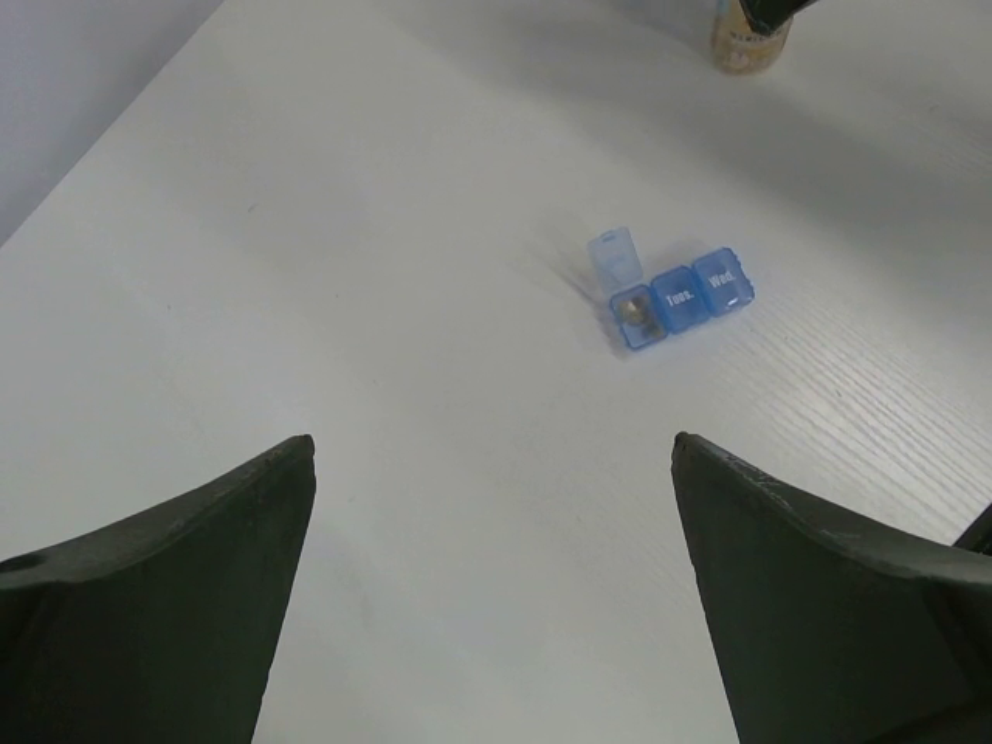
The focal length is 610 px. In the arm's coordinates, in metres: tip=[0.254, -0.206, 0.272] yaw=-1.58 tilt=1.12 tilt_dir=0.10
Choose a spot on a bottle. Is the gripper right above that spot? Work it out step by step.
Bottle: pixel (741, 50)
Where the gripper would land: (580, 485)
Offset right in the picture ≈ 0.120 m
Offset up in the picture ≈ 0.283 m
Picture right, in the arm's axes = (cos(yaw), sin(yaw)) = (cos(-1.58), sin(-1.58)) = (-0.009, -1.000)
Picture up, in the arm's axes = (-sin(yaw), cos(yaw)) = (1.000, -0.009)
Move = offset right × picture right + offset up × picture up = 0.120 × (-0.009, -1.000) + 0.283 × (1.000, -0.009) = (0.282, -0.123) m
Goal = tip + move = (0.254, -0.206) + (0.282, -0.123) = (0.536, -0.329) m
Length of the move = √(0.282² + (-0.123)²) = 0.308 m
Lined up (within 0.02 m)? 0.308 ≥ 0.02, so no
